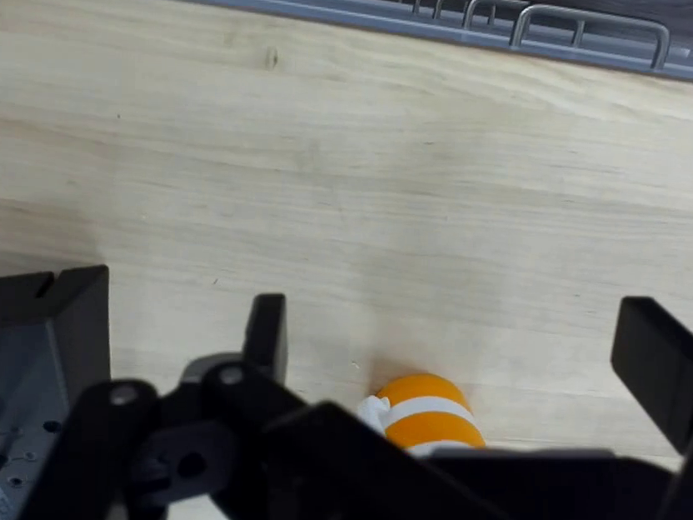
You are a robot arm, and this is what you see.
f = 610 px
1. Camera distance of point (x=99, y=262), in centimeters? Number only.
33.3
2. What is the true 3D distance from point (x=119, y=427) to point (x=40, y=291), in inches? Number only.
10.0
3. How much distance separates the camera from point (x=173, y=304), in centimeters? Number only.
34.6
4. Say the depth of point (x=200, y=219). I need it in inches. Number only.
12.8
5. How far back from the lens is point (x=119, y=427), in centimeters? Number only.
9.8
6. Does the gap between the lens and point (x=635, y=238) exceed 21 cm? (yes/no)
yes
